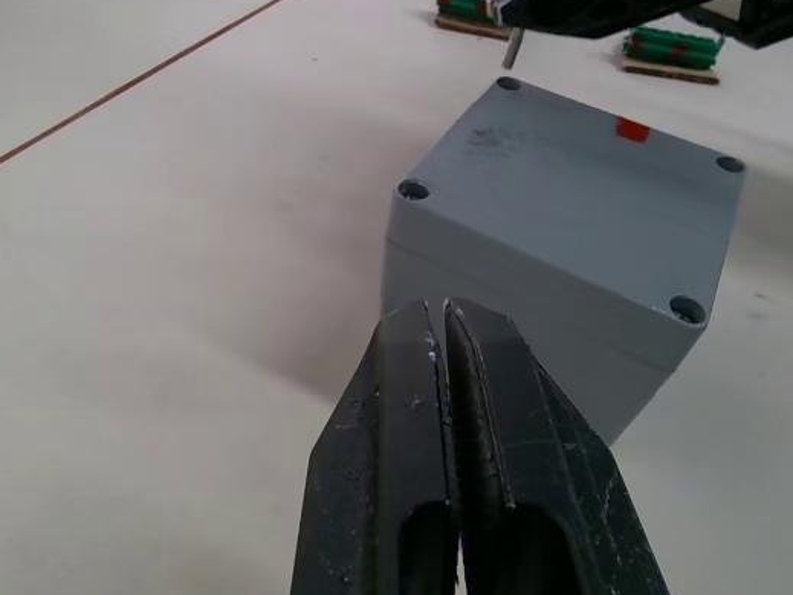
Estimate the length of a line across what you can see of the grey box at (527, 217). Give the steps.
Physical size ≈ 7.5 cm
Edges: (425, 157), (706, 321)
Size in the image = √((706 - 425)² + (321 - 157)²) = 325 px
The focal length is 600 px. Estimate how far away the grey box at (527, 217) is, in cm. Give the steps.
Distance from the camera = focal length · physical size / size in the image = 600 · 7.5 / 325 = 13.8 cm
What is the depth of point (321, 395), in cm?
16.5
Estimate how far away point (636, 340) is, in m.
0.133
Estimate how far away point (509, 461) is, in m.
0.061
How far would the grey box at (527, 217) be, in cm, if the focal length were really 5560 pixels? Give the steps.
Distance from the camera = focal length · physical size / size in the image = 5560 · 7.5 / 325 = 128.3 cm
